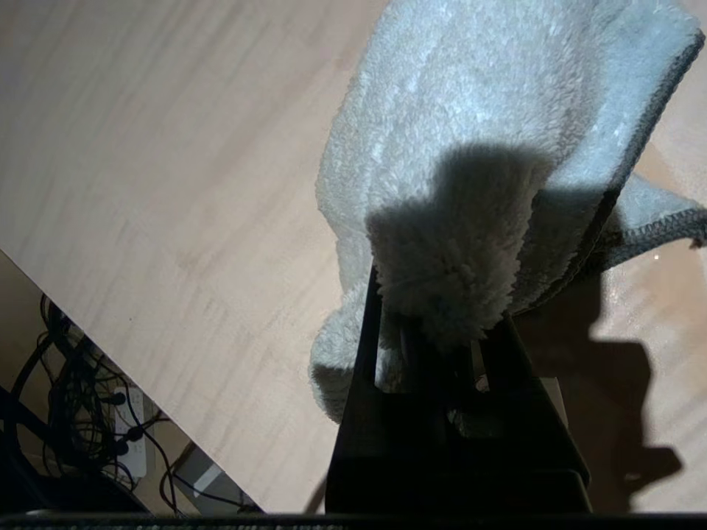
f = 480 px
Input: Could you check which is nearer to the camera, the spot at pixel (x=588, y=321) or the spot at pixel (x=292, y=94)?
Output: The spot at pixel (x=588, y=321).
Input: what depth is the spot at pixel (x=202, y=228) at
(in m)
Output: 0.245 m.
Input: Is the spot at pixel (x=308, y=440) nearer to the camera than the spot at pixel (x=65, y=87), or the other way round?
Output: The spot at pixel (x=308, y=440).
Input: I'd like to know which is nearer the camera: the spot at pixel (x=74, y=259) or the spot at pixel (x=556, y=352).
Output: The spot at pixel (x=556, y=352).
